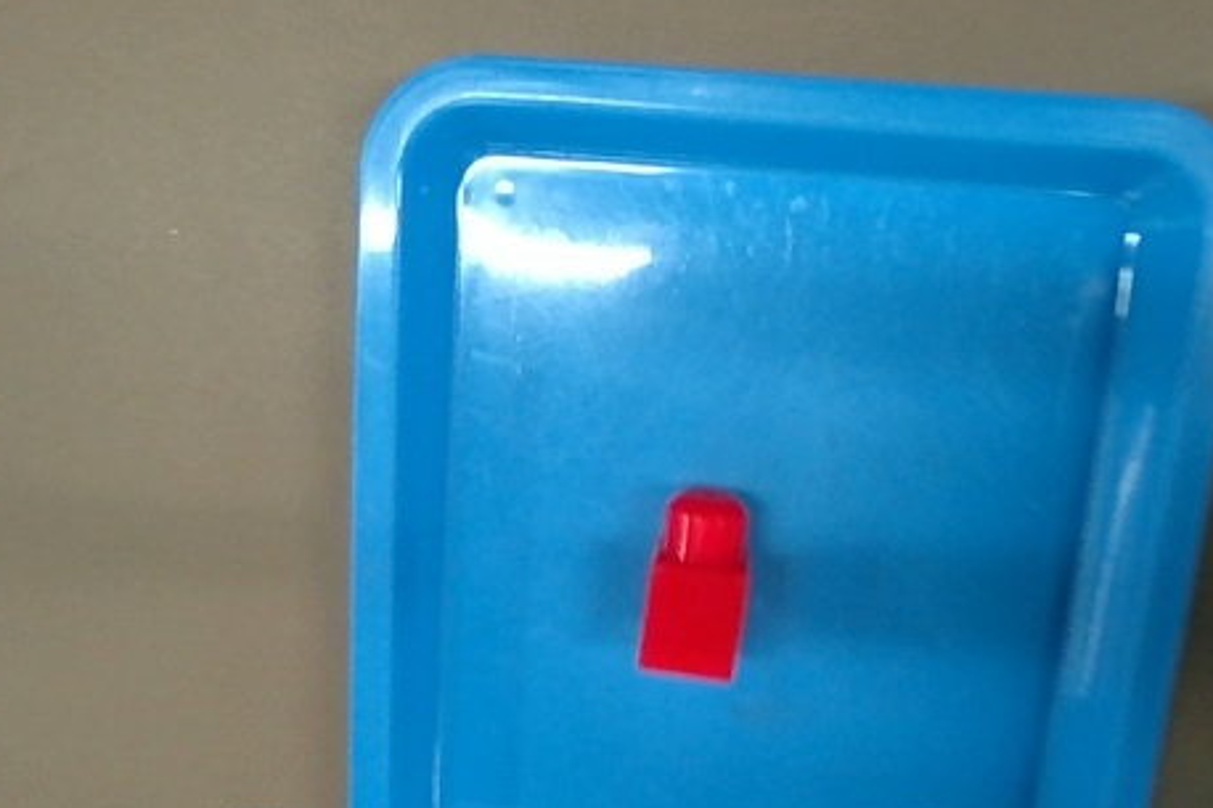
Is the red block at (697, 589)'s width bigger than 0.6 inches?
yes

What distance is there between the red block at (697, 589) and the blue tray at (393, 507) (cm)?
10.1 centimetres

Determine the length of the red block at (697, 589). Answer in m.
0.060 metres

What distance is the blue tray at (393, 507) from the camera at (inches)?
13.0 inches

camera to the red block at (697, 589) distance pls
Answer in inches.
12.7 inches

